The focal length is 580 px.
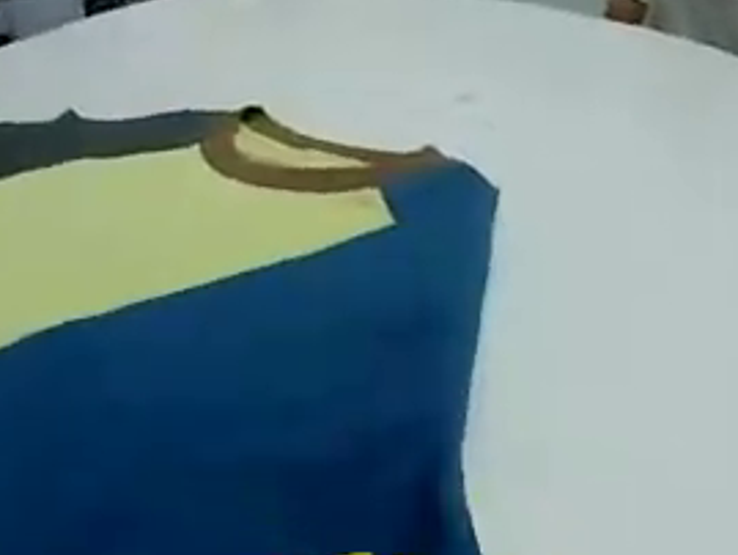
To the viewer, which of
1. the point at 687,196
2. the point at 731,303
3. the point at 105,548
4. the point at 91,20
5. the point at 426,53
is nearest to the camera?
the point at 105,548

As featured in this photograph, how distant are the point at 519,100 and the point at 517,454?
13.13 inches

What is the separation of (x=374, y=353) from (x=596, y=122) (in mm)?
298

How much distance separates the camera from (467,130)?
1.180 feet

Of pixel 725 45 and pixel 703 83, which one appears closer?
pixel 703 83

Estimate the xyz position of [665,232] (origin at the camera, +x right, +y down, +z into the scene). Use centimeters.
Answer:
(14.8, -2.3, 26.3)

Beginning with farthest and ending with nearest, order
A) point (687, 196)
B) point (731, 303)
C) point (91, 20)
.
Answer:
point (91, 20)
point (687, 196)
point (731, 303)

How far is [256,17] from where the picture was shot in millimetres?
701

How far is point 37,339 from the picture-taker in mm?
186

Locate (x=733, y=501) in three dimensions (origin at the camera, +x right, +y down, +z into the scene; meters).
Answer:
(0.108, 0.065, 0.136)

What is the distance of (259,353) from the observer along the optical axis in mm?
183

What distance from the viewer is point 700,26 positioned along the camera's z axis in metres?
0.915

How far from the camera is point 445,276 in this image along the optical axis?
0.720 ft

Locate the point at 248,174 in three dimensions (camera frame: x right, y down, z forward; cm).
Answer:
(-6.2, -5.4, 29.3)

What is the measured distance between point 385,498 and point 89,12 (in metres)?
2.500

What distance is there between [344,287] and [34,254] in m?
0.146

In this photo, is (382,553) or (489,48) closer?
(382,553)

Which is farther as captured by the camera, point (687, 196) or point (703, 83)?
point (703, 83)

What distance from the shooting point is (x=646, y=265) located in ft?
0.775

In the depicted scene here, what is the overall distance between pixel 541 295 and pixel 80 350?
171 millimetres

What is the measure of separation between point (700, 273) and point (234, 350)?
7.98 inches

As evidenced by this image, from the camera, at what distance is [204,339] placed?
189 millimetres

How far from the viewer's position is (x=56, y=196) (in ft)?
0.919
